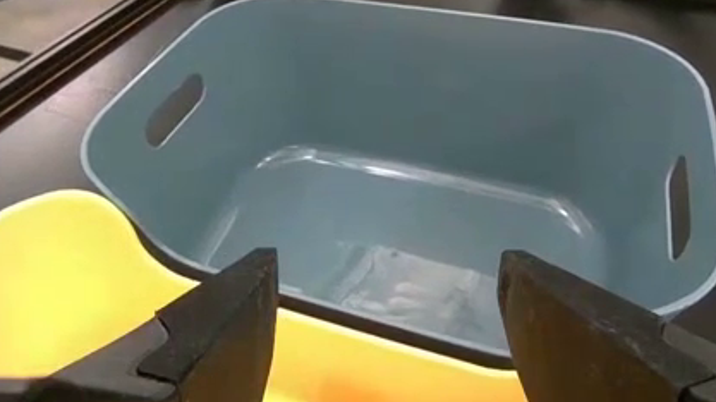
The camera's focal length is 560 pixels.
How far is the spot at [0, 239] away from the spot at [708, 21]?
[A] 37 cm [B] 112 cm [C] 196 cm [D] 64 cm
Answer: D
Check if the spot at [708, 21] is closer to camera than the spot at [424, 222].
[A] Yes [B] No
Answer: B
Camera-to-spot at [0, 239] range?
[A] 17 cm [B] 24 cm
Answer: B
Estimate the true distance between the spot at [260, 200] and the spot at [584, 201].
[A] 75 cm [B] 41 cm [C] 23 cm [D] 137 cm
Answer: C
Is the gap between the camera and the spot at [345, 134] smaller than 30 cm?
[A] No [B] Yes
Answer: A
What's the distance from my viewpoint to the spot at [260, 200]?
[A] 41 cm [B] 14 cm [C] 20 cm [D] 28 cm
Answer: A
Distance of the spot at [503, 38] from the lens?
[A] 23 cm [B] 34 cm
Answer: B
